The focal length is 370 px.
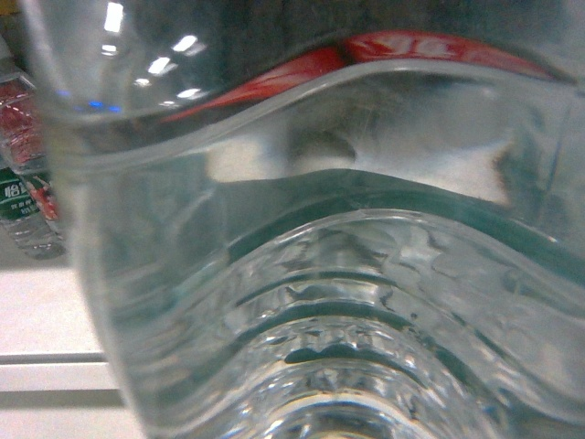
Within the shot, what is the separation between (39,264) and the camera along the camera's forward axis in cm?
45.3

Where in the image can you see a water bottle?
(311, 275)
